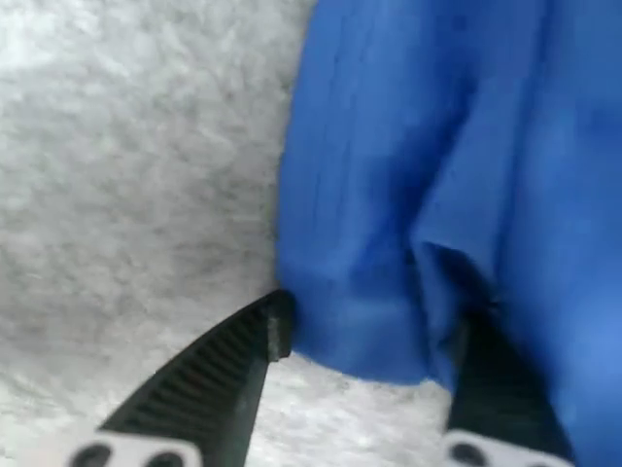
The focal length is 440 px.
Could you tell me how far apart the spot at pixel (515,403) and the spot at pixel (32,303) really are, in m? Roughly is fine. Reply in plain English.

The distance separating the spot at pixel (515,403) and the spot at pixel (32,303) is roughly 0.12m.

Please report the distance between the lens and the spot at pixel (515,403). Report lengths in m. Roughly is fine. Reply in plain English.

The estimated depth of the spot at pixel (515,403) from the camera is 0.08m.

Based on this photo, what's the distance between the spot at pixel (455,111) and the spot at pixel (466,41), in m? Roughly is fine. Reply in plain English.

The spot at pixel (455,111) and the spot at pixel (466,41) are 0.01m apart.

